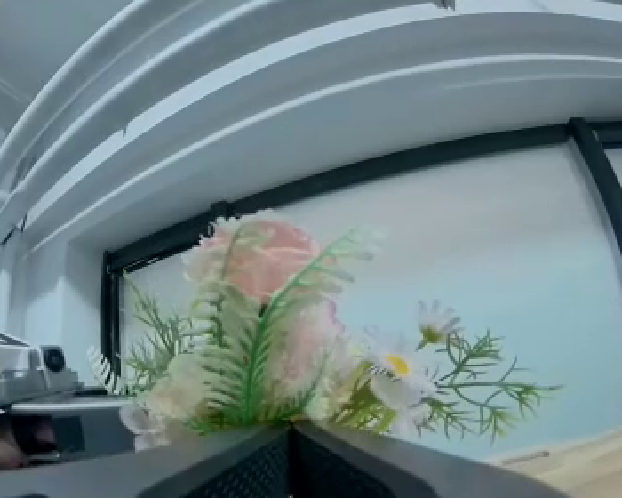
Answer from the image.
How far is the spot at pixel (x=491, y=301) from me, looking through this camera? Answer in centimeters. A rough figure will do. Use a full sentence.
From the viewpoint of this photo, the spot at pixel (x=491, y=301) is 88 cm away.
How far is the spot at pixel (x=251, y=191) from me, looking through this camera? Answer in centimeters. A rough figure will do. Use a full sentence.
From the viewpoint of this photo, the spot at pixel (x=251, y=191) is 121 cm away.
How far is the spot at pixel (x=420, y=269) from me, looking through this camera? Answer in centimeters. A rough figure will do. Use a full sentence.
From the viewpoint of this photo, the spot at pixel (x=420, y=269) is 99 cm away.
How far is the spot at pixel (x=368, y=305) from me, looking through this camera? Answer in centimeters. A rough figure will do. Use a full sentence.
From the viewpoint of this photo, the spot at pixel (x=368, y=305) is 100 cm away.
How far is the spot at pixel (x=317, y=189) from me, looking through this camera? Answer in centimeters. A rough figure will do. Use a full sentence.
From the viewpoint of this photo, the spot at pixel (x=317, y=189) is 117 cm away.
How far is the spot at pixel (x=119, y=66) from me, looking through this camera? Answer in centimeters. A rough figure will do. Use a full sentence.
From the viewpoint of this photo, the spot at pixel (x=119, y=66) is 72 cm away.
